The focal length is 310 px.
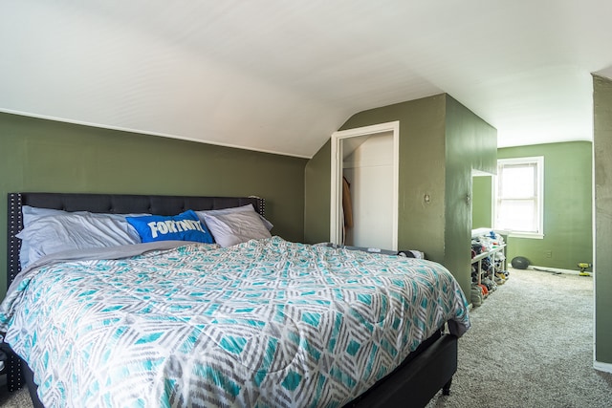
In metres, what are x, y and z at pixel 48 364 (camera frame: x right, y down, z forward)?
(-0.96, 0.60, 1.15)

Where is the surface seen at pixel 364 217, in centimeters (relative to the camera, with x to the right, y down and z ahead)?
(79, 18, 416)

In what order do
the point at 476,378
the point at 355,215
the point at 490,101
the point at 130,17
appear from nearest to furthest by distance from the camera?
the point at 130,17, the point at 476,378, the point at 490,101, the point at 355,215

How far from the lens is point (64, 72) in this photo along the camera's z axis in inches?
80.0

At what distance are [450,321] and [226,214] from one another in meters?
2.14

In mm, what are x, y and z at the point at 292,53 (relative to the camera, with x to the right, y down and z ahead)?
(-99, -1075, 2201)

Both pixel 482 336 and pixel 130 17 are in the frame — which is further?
pixel 482 336

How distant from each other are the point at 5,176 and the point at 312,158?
3047 millimetres

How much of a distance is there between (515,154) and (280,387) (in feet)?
20.8

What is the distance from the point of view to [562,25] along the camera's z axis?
1835mm

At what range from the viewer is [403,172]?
3.29m

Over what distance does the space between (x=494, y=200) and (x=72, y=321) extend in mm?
6295

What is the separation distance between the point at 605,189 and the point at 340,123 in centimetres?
250

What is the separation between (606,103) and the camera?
227 cm

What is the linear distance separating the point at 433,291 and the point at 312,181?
2761 millimetres

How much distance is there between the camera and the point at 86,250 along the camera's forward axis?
1.94 metres

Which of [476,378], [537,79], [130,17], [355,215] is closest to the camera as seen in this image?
[130,17]

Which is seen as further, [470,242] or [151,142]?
[470,242]

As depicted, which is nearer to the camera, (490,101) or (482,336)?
(482,336)

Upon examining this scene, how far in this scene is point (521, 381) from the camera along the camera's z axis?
2.06 m

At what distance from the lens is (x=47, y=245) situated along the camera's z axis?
6.42 ft

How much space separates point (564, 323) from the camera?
3.07 m

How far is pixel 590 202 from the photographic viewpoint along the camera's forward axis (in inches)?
198
